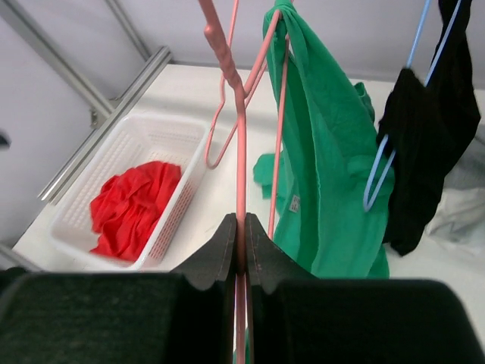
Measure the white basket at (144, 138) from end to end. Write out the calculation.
True size ≈ 35.4 cm
Edge pixels: (93, 266), (169, 115)
Apparent size = sqrt((169 - 93)^2 + (266 - 115)^2) = 169 px
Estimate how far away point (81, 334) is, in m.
0.03
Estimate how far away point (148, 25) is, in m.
0.92
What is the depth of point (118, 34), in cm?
92.4
